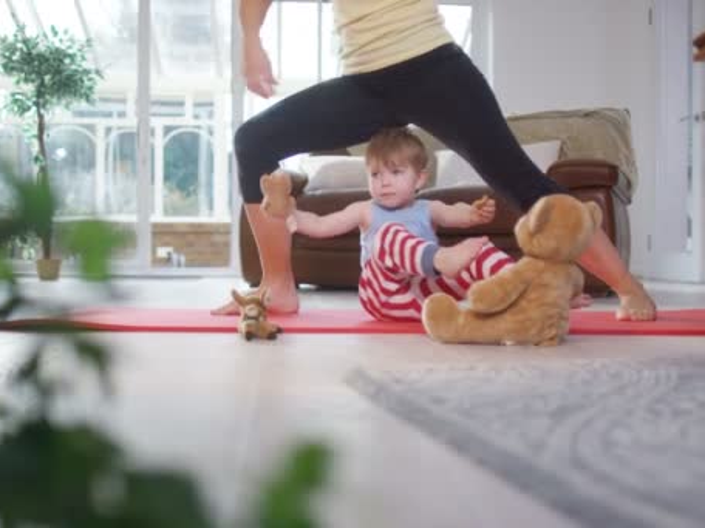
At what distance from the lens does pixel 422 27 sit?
2060 millimetres

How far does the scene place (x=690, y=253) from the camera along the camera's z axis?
19.1 ft

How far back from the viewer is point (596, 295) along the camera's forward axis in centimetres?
384

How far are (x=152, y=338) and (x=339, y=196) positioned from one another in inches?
89.1

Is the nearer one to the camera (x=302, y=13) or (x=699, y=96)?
(x=699, y=96)

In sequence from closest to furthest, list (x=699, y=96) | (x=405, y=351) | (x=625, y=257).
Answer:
(x=405, y=351)
(x=625, y=257)
(x=699, y=96)

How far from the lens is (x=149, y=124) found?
21.4ft

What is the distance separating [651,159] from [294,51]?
2891 mm

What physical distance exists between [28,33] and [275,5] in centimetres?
185

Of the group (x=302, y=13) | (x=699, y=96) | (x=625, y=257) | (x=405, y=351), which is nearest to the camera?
(x=405, y=351)

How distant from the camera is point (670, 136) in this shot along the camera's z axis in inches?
246

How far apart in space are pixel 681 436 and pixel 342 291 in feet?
11.6

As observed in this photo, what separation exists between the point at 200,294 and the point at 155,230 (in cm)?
389

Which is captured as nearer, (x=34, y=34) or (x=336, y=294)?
(x=336, y=294)

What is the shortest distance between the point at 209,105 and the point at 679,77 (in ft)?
11.5

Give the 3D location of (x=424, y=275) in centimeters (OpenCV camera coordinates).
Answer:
(16, 3, 210)

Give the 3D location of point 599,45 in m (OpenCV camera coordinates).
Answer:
(1.83, -1.62, 6.89)

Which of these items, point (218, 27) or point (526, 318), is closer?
point (526, 318)

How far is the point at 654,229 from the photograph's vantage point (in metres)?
6.45

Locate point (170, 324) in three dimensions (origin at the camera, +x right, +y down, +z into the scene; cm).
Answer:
(-41, 14, 212)

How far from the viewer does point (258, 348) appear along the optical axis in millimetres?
1727

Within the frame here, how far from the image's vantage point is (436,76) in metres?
2.01

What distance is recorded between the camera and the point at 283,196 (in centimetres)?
225
